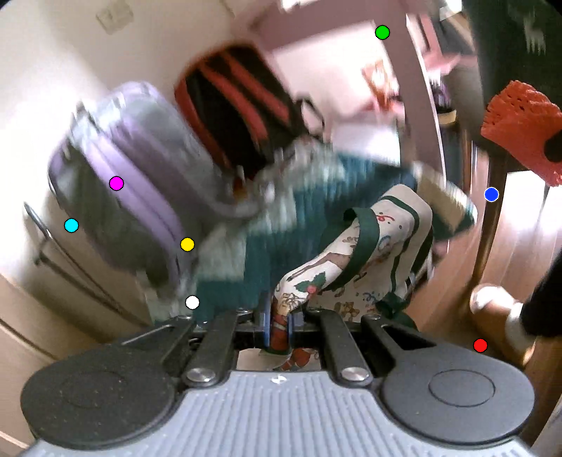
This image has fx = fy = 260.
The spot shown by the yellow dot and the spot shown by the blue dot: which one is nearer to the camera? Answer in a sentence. Depth-wise, of the spot shown by the yellow dot and the spot shown by the blue dot, the nearer is the spot shown by the blue dot.
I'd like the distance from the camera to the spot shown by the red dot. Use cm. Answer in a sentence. Looking through the camera, the spot shown by the red dot is about 46.4 cm away.
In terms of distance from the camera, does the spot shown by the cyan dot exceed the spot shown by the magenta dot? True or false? true
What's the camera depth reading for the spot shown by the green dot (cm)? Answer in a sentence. Looking through the camera, the spot shown by the green dot is about 32.4 cm away.
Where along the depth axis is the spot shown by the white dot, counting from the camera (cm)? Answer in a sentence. From the lens, the spot shown by the white dot is about 49.0 cm away.
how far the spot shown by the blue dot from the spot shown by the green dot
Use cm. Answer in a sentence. The actual distance between the spot shown by the blue dot and the spot shown by the green dot is close to 35.3 cm.
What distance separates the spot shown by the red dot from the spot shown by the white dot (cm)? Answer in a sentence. The direct distance between the spot shown by the red dot and the spot shown by the white dot works out to 68.1 cm.
